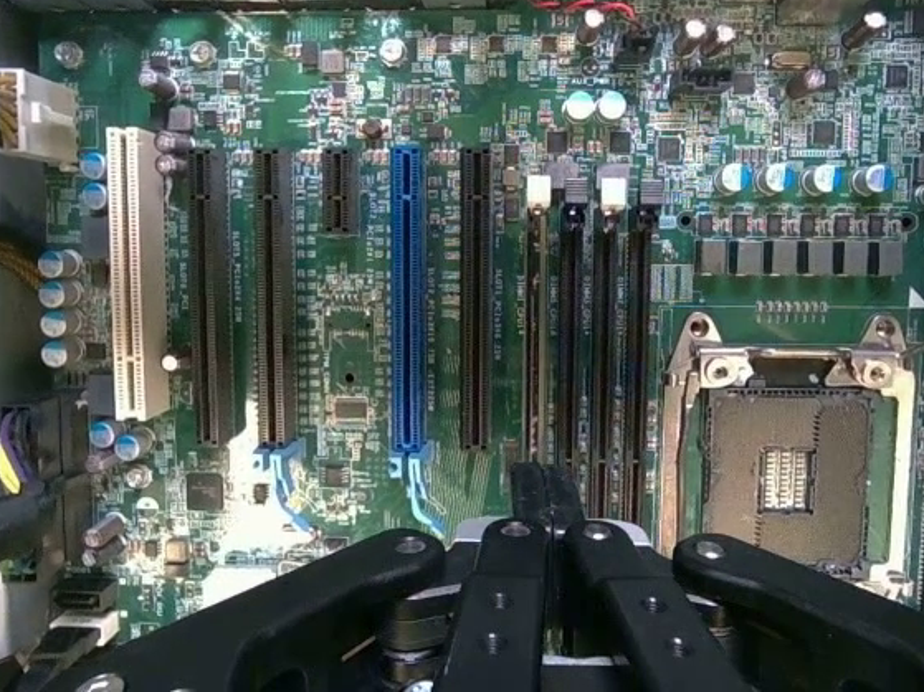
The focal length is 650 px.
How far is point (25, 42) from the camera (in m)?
0.20
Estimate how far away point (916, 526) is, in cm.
20.0
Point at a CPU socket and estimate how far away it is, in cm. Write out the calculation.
Location: (787, 469)
Edge pixels: (658, 449), (911, 456)
Apparent size = sqrt((911 - 658)^2 + (456 - 449)^2) = 253 px
Real size: about 7.8 cm
Depth = focal length * real size / apparent size = 650 * 7.8 / 253 = 20.0 cm
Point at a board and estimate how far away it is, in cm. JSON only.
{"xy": [356, 329], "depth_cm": 20.1}
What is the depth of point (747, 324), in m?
0.20
